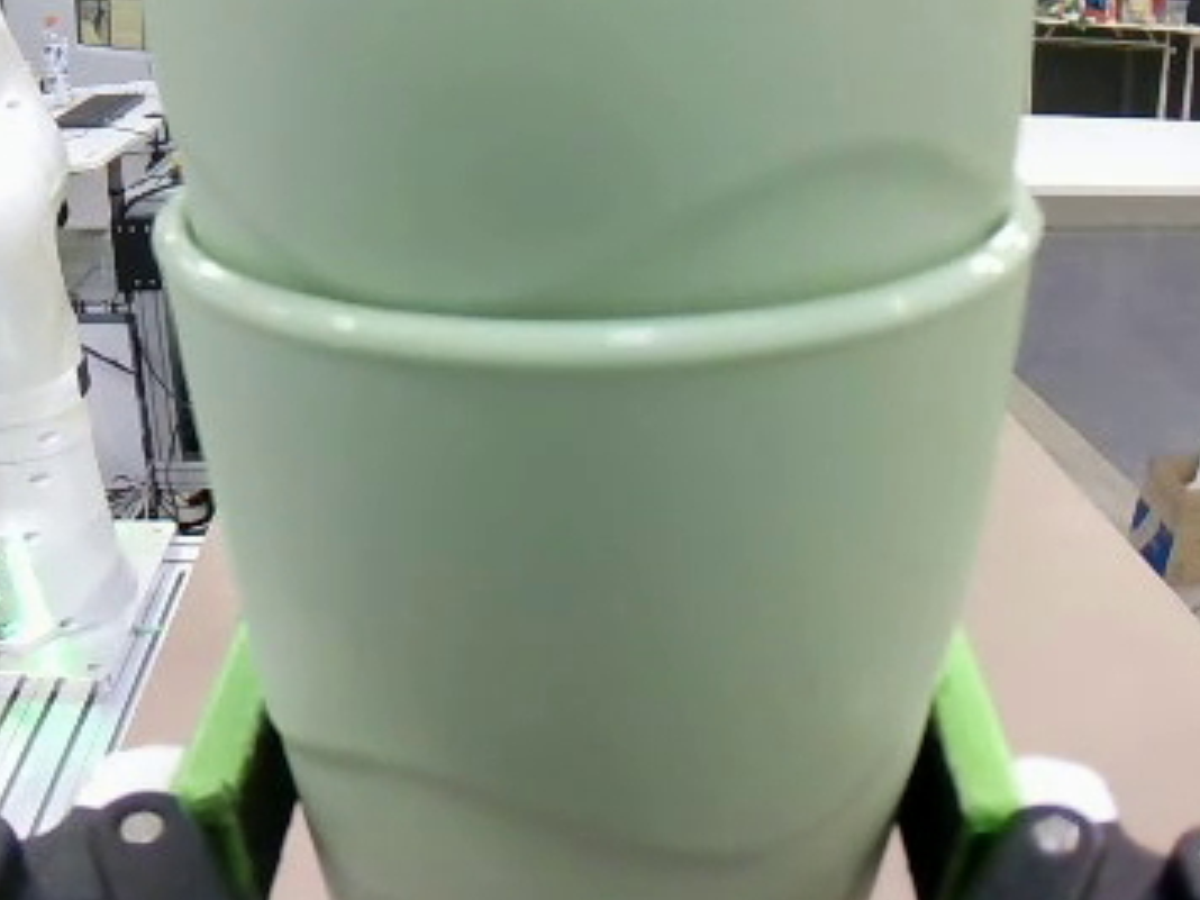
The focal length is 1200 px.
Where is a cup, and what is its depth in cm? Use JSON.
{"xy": [605, 591], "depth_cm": 7.3}
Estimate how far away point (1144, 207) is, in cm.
175.9
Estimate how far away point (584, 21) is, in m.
0.06
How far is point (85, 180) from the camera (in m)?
2.46
